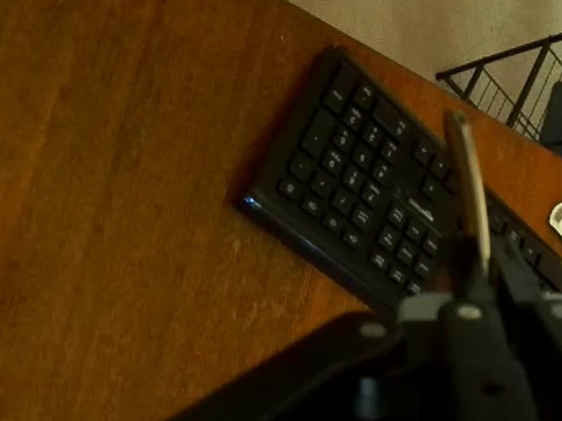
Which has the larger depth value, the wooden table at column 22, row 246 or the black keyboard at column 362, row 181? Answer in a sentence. Between the wooden table at column 22, row 246 and the black keyboard at column 362, row 181, the greater distance from the camera belongs to the black keyboard.
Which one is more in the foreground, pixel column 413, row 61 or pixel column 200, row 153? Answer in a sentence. Of pixel column 413, row 61 and pixel column 200, row 153, the lower depth value goes to pixel column 200, row 153.
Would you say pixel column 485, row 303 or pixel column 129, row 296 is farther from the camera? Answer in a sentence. Measured from the camera, the farther of pixel column 485, row 303 and pixel column 129, row 296 is pixel column 129, row 296.
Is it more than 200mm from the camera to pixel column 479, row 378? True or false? false
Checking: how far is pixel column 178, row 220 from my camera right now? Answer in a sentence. From the viewpoint of this photo, pixel column 178, row 220 is 415mm away.
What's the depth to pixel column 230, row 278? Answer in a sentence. By my estimate, pixel column 230, row 278 is 430mm from the camera.
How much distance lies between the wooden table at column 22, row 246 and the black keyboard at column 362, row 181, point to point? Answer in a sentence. The estimated distance from the black keyboard at column 362, row 181 to the wooden table at column 22, row 246 is 212mm.
